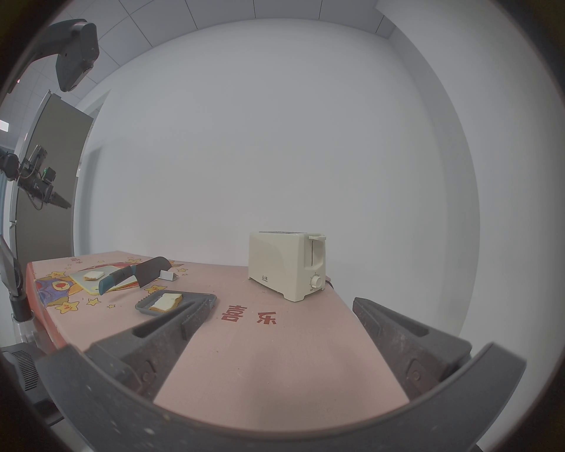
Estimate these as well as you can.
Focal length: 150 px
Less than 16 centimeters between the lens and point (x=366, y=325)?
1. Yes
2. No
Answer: 1. Yes
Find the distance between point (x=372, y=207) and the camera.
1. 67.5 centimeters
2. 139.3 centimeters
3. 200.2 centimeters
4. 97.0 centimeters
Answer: 1. 67.5 centimeters
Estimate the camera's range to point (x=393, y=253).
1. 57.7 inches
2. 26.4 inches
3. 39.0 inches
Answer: 2. 26.4 inches
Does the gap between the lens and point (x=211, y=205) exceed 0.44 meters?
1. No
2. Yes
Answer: 2. Yes
